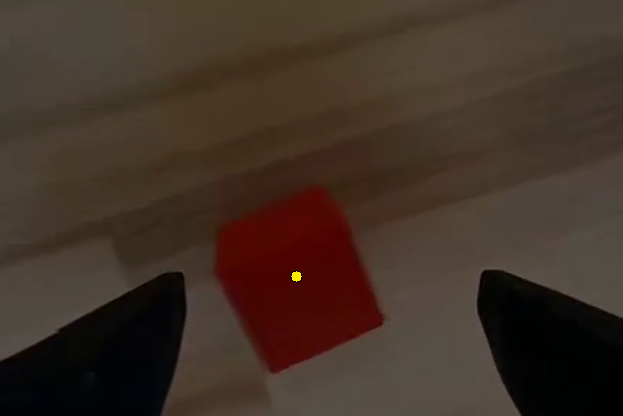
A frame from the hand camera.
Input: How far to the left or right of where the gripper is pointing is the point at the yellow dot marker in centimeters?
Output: 1 to the left
